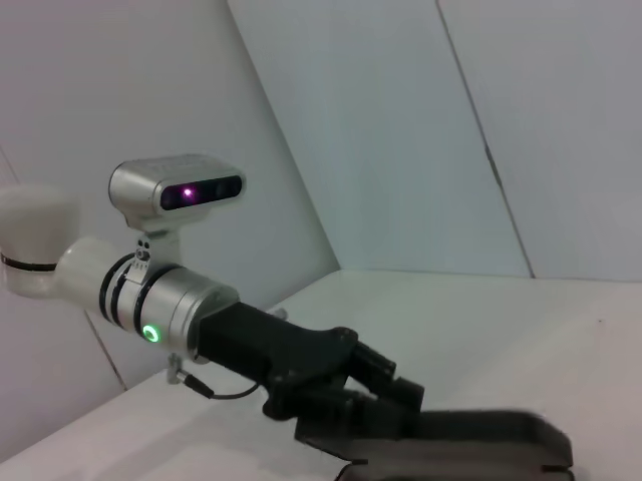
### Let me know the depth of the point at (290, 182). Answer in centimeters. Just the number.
102.1

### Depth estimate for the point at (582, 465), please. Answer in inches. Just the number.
14.8

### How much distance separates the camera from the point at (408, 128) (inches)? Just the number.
28.5

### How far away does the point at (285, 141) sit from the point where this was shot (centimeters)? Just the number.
101.8

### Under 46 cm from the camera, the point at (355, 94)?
no

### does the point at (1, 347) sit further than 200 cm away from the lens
no

